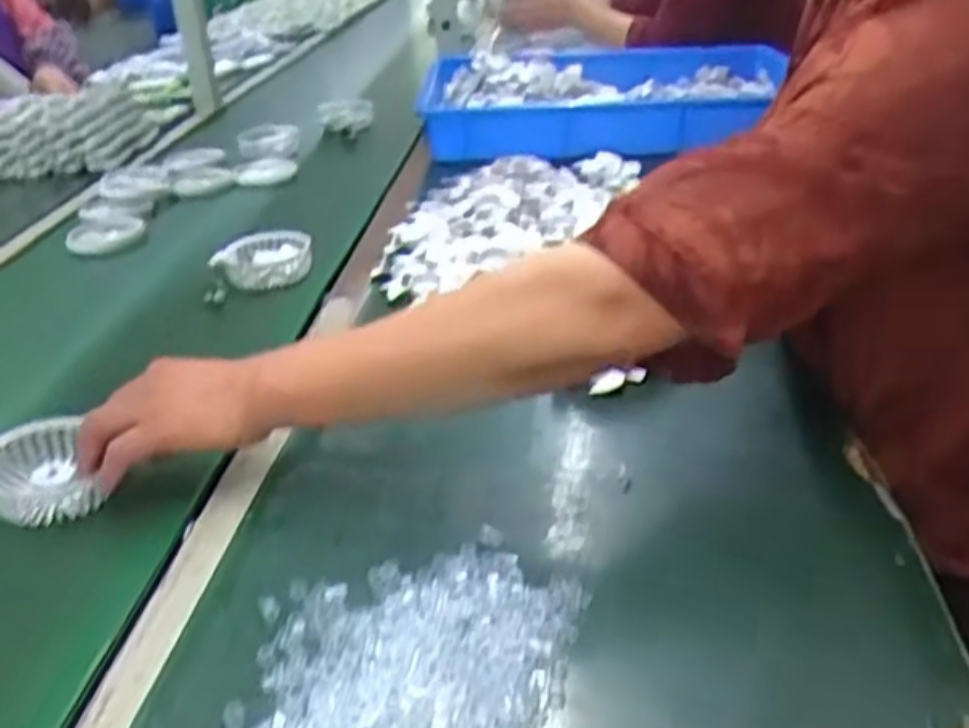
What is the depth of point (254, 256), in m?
0.929
